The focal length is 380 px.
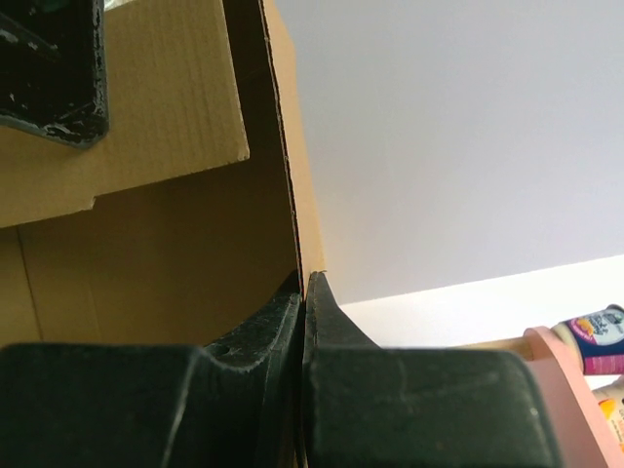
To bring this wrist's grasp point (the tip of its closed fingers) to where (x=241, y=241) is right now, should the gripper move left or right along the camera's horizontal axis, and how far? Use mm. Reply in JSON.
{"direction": "left", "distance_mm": 35}

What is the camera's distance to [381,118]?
0.570 metres

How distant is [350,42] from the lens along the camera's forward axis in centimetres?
50.7

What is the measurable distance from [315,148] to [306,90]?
3.62 inches

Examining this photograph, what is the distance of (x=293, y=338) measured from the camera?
0.088 meters

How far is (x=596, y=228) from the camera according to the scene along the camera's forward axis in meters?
0.671

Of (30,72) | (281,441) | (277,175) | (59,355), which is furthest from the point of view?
(277,175)

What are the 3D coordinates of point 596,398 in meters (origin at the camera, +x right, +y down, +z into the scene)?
(0.285, 0.171, 0.390)

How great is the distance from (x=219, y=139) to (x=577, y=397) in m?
0.411

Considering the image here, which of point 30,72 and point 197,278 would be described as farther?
point 197,278

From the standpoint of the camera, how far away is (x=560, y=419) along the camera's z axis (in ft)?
1.217

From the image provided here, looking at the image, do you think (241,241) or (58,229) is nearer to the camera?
(241,241)

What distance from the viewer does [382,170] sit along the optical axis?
24.58 inches

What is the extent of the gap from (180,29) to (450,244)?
664 mm

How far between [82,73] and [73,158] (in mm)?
35

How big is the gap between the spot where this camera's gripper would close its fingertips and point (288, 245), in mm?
44

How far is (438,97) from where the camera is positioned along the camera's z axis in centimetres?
54.7

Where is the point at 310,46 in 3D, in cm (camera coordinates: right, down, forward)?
(-1.2, -24.9, 51.2)

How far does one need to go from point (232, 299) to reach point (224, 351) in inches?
5.21

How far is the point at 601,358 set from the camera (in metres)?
0.380

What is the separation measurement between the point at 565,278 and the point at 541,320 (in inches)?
4.37

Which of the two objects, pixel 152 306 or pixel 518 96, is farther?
pixel 518 96

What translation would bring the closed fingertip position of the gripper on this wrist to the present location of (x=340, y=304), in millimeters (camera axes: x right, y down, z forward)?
(51, 136, 670)

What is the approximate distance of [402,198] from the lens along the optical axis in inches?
25.80

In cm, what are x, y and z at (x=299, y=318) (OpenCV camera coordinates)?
(-0.5, 2.2, 9.9)

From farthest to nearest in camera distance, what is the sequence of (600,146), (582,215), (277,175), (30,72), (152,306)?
(582,215) > (600,146) > (152,306) > (277,175) > (30,72)

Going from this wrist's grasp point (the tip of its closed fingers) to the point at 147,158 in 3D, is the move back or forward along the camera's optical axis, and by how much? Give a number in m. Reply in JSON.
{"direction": "back", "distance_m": 0.026}
